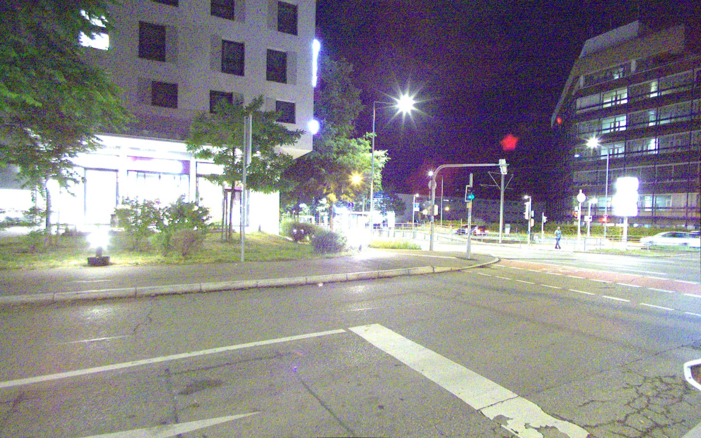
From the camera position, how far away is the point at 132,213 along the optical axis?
424 inches

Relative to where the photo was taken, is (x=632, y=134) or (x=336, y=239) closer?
(x=336, y=239)

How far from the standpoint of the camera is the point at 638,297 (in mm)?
7331

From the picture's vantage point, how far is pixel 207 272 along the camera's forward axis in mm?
7704

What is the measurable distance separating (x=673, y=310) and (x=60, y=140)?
14267 millimetres

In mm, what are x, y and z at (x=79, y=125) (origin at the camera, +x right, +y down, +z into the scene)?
(-7552, -2546, 9898)

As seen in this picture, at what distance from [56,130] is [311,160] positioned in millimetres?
28164

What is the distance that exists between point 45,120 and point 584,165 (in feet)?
217

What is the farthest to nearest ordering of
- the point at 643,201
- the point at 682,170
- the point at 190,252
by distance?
the point at 643,201 > the point at 682,170 > the point at 190,252

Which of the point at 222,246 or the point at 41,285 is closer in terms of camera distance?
the point at 41,285

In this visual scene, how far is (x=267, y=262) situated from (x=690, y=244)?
33.2 metres

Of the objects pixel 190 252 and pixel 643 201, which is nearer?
pixel 190 252

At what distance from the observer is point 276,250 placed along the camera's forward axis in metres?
11.7

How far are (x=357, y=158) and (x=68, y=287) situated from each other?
84.4 feet

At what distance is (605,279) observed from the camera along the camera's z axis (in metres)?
9.56

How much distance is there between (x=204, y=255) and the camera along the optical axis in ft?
32.0

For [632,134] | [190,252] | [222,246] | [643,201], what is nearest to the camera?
[190,252]

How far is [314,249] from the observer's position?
12.2 metres

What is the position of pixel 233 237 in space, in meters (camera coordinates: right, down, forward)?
(-4.82, 0.62, 14.45)

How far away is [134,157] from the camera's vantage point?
1832 cm

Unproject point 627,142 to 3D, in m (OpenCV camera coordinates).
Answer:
(40.25, -11.22, 52.67)

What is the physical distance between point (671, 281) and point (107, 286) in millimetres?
13079

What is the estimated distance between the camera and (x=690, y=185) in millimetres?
46291
